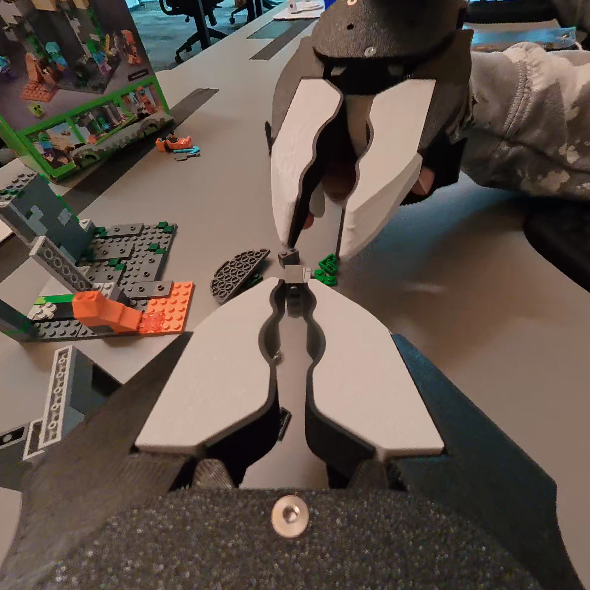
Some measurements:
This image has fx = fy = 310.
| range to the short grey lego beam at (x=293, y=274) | 13.5 centimetres |
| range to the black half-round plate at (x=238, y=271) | 25.3 centimetres |
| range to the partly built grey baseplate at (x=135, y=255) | 28.0 centimetres |
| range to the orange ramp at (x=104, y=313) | 21.4 centimetres |
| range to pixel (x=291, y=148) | 15.5 centimetres |
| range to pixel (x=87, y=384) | 14.7 centimetres |
